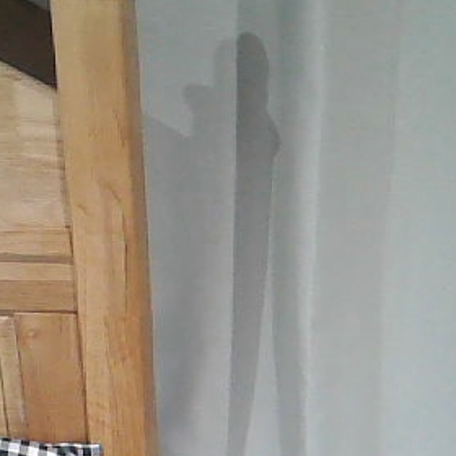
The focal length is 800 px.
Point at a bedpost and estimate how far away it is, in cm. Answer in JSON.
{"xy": [93, 25], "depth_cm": 69.6}
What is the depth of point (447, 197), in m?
0.865
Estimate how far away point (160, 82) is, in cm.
84.4
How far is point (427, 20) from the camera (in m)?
0.814
